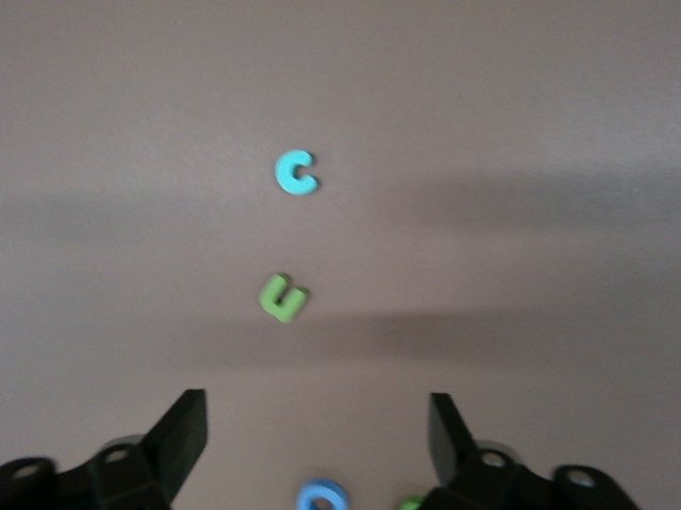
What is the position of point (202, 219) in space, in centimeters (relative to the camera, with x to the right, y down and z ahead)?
(-8.9, -2.5, 25.9)

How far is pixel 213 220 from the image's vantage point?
0.849 ft

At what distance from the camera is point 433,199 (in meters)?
0.24

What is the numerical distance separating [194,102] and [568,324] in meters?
0.26

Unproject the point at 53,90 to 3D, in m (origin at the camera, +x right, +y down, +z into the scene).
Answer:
(-0.182, -0.106, 0.256)

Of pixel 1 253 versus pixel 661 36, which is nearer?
pixel 661 36

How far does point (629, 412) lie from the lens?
0.25 m

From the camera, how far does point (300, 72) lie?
23.9cm

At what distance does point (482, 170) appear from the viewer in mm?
236

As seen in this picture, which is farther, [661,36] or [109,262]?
[109,262]

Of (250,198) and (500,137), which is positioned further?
(250,198)

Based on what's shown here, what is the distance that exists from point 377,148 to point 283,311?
0.11 metres

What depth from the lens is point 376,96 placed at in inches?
9.29

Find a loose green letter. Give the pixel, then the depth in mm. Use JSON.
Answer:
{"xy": [284, 299], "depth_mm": 260}

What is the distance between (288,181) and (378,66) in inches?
3.25

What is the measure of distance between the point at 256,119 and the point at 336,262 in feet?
0.32

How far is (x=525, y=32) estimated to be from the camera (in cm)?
22.2

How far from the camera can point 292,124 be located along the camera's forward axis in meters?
0.24
